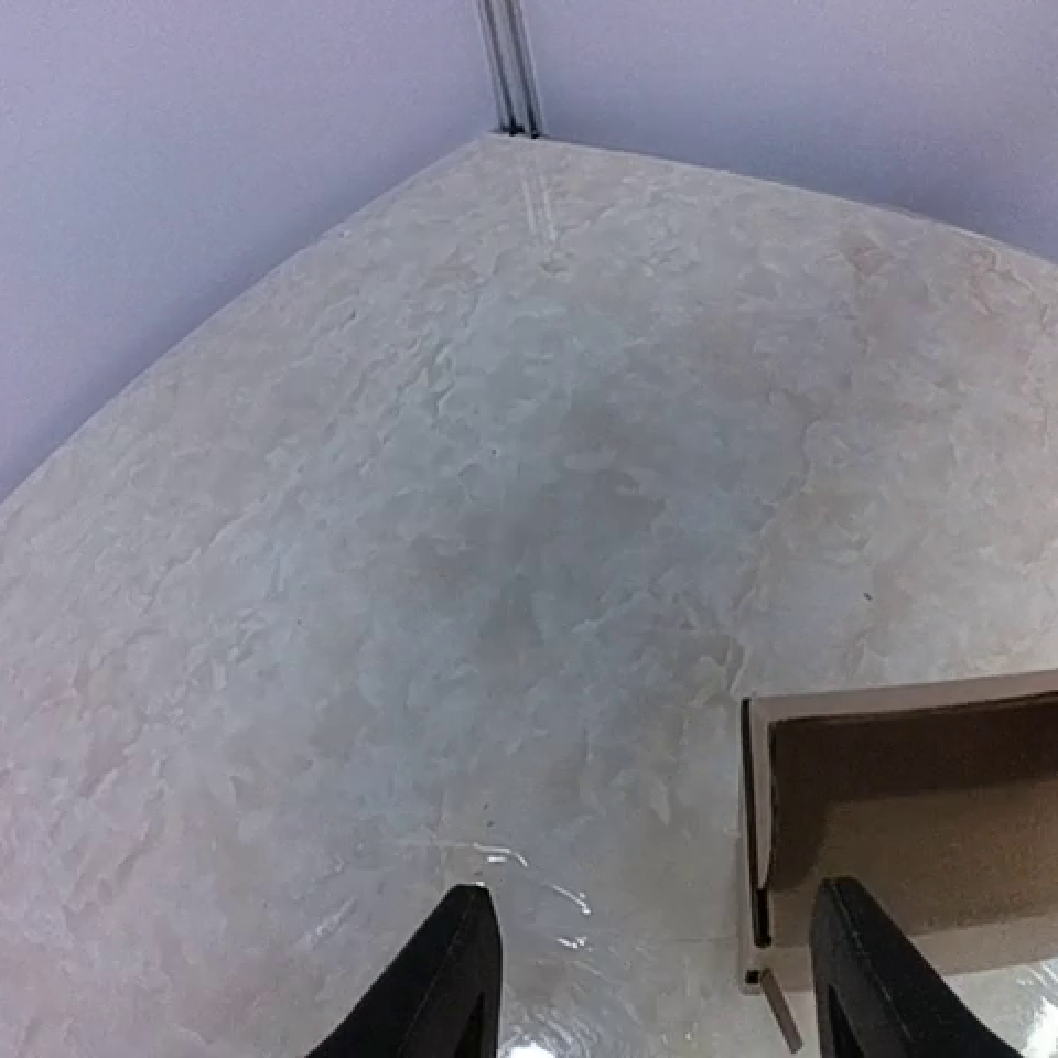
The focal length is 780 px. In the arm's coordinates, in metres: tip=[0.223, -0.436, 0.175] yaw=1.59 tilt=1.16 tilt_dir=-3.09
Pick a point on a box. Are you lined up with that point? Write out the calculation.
Box: at (995, 803)
Where the gripper would land if it went straight down: (693, 1016)
Offset right in the picture ≈ 0.074 m
Offset up in the picture ≈ 0.032 m
Picture right, in the arm's axes = (cos(yaw), sin(yaw)) = (cos(1.59), sin(1.59)) = (-0.019, 1.000)
Picture up, in the arm's axes = (-sin(yaw), cos(yaw)) = (-1.000, -0.019)
Move = offset right · picture right + offset up · picture up = 0.074 · (-0.019, 1.000) + 0.032 · (-1.000, -0.019) = (-0.033, 0.073) m
Goal = tip + move = (0.223, -0.436) + (-0.033, 0.073) = (0.190, -0.363) m
Length of the move = √((-0.033)² + 0.073²) = 0.080 m
Lined up (within 0.02 m)? 0.080 ≥ 0.02, so no
